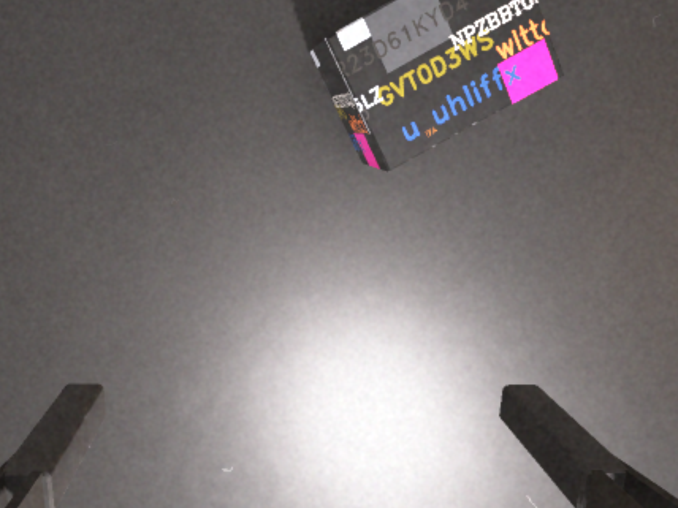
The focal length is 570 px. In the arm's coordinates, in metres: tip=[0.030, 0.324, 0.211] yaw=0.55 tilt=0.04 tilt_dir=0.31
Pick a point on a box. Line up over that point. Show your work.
Box: at (439, 57)
Spot straight below the gripper: (266, 248)
Error right in the image ≈ 0.058 m
Error up in the image ≈ 0.079 m
Image right, in the arm's axes = (cos(yaw), sin(yaw)) = (cos(0.55), sin(0.55)) = (0.853, 0.523)
Image up, in the arm's axes = (-sin(yaw), cos(yaw)) = (-0.523, 0.853)
Move = error right × image right + error up × image up = 0.058 × (0.853, 0.523) + 0.079 × (-0.523, 0.853) = (0.008, 0.098) m
Target = tip + move = (0.030, 0.324) + (0.008, 0.098) = (0.038, 0.422) m
Length of the move = √(0.008² + 0.098²) = 0.098 m
Lined up already (within 0.02 m)? 0.098 ≥ 0.02, so no
